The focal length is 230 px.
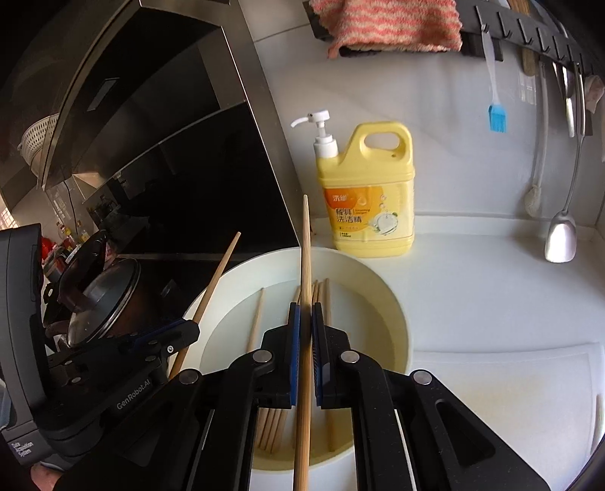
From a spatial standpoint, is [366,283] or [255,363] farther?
[366,283]

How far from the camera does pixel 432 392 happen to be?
56 mm

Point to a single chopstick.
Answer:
(306, 241)

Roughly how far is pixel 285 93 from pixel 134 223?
0.596 m

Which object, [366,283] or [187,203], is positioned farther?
[187,203]

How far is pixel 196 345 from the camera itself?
293mm

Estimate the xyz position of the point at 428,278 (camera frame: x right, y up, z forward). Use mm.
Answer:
(194, -33, 325)

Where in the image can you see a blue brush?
(497, 117)

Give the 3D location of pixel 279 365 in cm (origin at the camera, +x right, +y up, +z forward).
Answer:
(-0.9, -3.9, 7.7)

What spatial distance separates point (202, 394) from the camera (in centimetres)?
6.1

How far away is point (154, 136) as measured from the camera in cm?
33.5

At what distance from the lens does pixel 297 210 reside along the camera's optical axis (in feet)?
1.367

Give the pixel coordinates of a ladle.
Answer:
(561, 235)

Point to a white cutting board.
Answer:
[510,377]

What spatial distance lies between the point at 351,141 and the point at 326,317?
236 mm

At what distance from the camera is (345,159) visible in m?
0.287

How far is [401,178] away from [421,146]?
0.332ft

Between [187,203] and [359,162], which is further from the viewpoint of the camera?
[187,203]

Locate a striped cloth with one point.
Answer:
[389,27]

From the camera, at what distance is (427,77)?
0.751ft

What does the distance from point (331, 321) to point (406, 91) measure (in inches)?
13.94

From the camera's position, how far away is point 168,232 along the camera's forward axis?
1.739 ft
